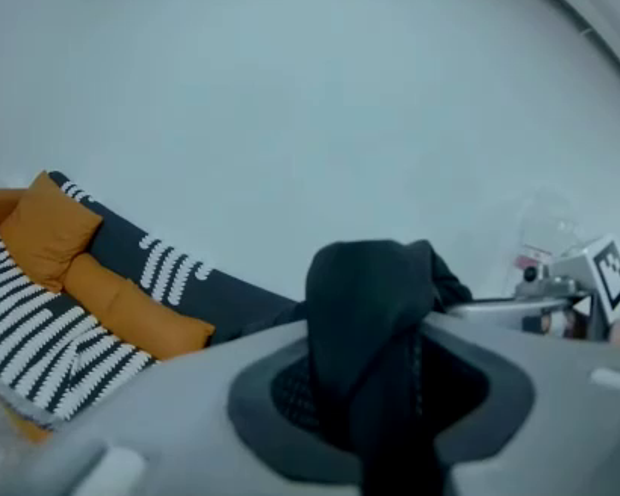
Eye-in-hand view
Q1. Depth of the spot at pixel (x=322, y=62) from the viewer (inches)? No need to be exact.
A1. 27 inches.

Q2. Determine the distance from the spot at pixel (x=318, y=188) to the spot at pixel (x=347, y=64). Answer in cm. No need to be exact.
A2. 50 centimetres.

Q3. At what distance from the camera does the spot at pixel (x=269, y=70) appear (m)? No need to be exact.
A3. 0.71 metres.

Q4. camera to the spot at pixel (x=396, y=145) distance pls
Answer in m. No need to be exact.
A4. 0.73 metres.

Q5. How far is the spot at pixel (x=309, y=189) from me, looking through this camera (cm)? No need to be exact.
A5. 79 centimetres.

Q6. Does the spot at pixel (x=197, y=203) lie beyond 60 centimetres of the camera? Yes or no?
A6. Yes.

